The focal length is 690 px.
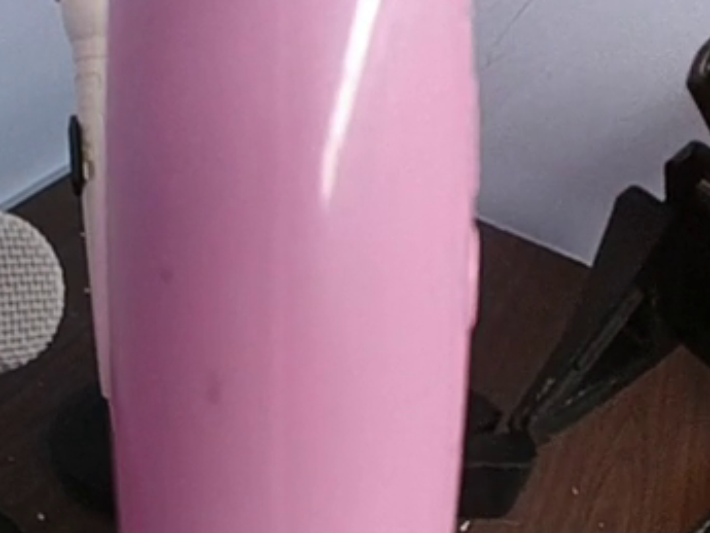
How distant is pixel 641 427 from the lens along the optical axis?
0.525m

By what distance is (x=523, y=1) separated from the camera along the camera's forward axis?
667 millimetres

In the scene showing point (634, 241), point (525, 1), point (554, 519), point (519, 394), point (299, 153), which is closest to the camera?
point (299, 153)

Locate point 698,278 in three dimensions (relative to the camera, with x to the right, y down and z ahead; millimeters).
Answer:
(110, 1, 205)

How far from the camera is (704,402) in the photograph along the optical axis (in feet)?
1.841

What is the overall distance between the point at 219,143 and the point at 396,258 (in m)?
0.016

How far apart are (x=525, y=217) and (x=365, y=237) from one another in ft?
2.490

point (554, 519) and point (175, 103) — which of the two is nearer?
point (175, 103)

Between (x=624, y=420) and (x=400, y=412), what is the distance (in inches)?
20.94

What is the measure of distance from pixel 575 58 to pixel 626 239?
54.3 cm

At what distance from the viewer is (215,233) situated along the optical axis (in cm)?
4.9

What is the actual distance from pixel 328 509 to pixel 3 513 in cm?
41.3

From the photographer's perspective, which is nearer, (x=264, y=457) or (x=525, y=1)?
(x=264, y=457)

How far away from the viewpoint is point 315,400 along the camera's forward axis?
50 millimetres

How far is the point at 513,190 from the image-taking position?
77.5 centimetres

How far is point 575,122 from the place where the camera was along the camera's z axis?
27.68 inches

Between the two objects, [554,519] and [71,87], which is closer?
[554,519]

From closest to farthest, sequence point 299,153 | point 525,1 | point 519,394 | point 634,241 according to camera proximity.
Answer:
point 299,153
point 634,241
point 519,394
point 525,1

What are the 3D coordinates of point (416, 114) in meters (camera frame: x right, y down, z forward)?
(0.005, -0.012, 0.053)

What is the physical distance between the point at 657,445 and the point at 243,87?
1.795 ft

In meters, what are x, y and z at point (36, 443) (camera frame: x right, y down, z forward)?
(-0.216, 0.117, 0.423)

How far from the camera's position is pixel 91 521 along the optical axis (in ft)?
1.264

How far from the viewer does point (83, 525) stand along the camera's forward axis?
0.381 meters
